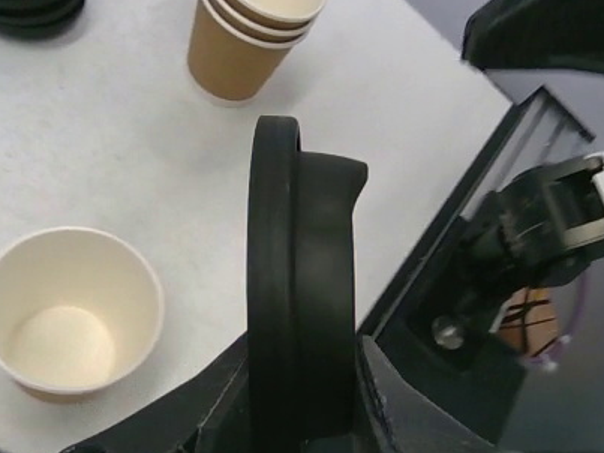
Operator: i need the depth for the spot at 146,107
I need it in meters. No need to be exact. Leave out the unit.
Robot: 0.48
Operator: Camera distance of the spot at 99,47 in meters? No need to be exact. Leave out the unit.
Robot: 0.49
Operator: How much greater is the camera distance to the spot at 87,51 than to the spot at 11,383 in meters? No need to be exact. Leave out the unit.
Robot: 0.13
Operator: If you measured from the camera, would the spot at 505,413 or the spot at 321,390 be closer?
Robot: spot at 321,390
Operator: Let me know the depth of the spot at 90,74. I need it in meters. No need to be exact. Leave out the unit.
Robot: 0.47
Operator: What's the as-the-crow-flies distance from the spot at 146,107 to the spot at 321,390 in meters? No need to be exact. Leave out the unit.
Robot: 0.40
